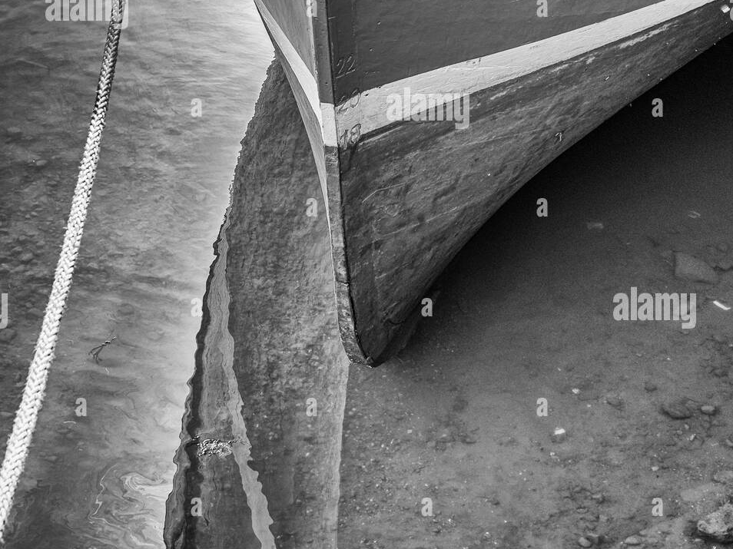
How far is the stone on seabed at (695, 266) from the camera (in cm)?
365.6
